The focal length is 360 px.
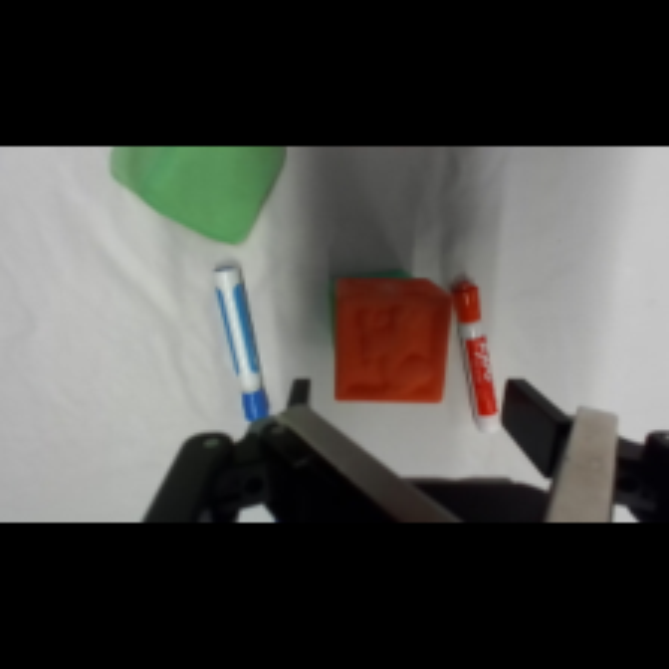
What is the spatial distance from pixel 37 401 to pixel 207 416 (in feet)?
0.45

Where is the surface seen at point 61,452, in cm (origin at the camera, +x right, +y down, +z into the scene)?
(-23.4, 9.7, 30.8)

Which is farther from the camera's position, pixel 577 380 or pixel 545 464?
pixel 577 380

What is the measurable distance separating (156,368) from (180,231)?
109mm

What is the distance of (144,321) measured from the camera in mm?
273

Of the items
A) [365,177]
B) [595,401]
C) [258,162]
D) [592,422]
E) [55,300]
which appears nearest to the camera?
[592,422]

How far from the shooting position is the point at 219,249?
10.10 inches

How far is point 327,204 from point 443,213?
8.0 cm

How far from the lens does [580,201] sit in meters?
0.24

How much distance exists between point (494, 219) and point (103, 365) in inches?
12.28

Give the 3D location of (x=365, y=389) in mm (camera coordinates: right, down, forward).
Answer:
(15, 26, 183)

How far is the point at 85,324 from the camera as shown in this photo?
27.4 cm

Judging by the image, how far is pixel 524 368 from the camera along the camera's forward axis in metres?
0.28

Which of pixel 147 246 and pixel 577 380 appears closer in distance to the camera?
pixel 147 246

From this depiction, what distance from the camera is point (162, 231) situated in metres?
0.25

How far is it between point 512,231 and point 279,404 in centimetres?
21.6

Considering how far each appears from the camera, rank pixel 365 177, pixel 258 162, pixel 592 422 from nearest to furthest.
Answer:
pixel 592 422 < pixel 258 162 < pixel 365 177

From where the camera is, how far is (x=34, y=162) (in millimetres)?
241

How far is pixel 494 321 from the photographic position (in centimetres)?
27.1

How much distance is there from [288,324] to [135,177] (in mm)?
131

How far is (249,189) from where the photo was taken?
227 mm

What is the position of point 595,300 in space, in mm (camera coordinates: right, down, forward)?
(191, -29, 266)

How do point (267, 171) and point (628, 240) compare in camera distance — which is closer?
point (267, 171)
